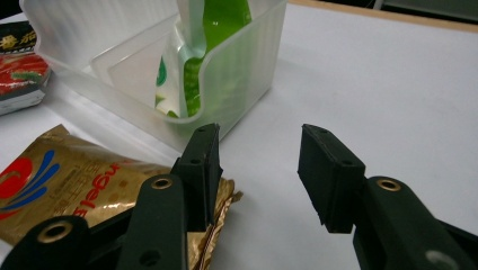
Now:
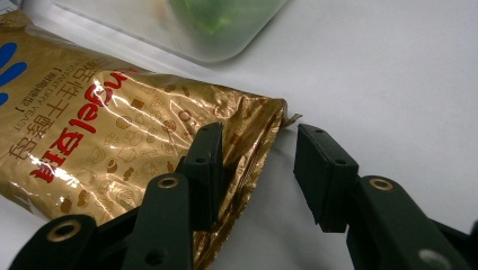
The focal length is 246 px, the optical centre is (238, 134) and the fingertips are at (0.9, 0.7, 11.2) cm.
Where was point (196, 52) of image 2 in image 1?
[177, 142]
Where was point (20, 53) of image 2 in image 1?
[56, 157]
